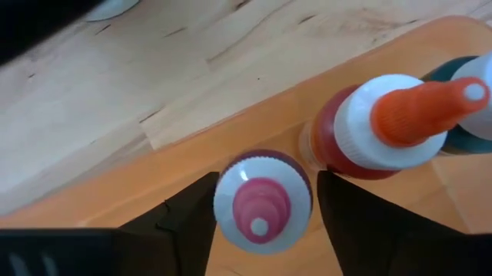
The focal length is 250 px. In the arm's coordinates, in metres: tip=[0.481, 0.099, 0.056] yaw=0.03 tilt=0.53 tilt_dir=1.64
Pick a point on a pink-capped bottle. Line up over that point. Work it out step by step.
Pink-capped bottle: pixel (262, 203)
Spot straight below the gripper: (270, 183)
Offset right in the picture ~ -0.004 m
Offset up in the picture ~ -0.006 m
Picture right, in the arm's axes = (cos(yaw), sin(yaw)) = (cos(0.03), sin(0.03)) = (1.000, 0.030)
Picture up, in the arm's axes = (-sin(yaw), cos(yaw)) = (-0.030, 1.000)
Move = offset right * picture right + offset up * picture up = -0.004 * (1.000, 0.030) + (-0.006) * (-0.030, 1.000) = (-0.004, -0.006) m
Goal = tip + move = (0.481, 0.099) + (-0.004, -0.006) = (0.477, 0.093) m
Distance to move = sqrt((-0.004)**2 + (-0.006)**2) = 0.007 m
Already lined up (within 0.02 m)? 0.007 < 0.02, so yes
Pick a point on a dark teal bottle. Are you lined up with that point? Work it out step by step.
Dark teal bottle: pixel (460, 140)
Spot straight below the gripper: (270, 183)
Offset right in the picture ~ 0.061 m
Offset up in the picture ~ 0.013 m
Picture right, in the arm's axes = (cos(yaw), sin(yaw)) = (cos(0.03), sin(0.03)) = (1.000, 0.030)
Picture up, in the arm's axes = (-sin(yaw), cos(yaw)) = (-0.030, 1.000)
Move = offset right * picture right + offset up * picture up = 0.061 * (1.000, 0.030) + 0.013 * (-0.030, 1.000) = (0.061, 0.015) m
Goal = tip + move = (0.481, 0.099) + (0.061, 0.015) = (0.542, 0.114) m
Distance to move = sqrt(0.061**2 + 0.015**2) = 0.063 m
Lined up (within 0.02 m)? 0.063 >= 0.02, so no
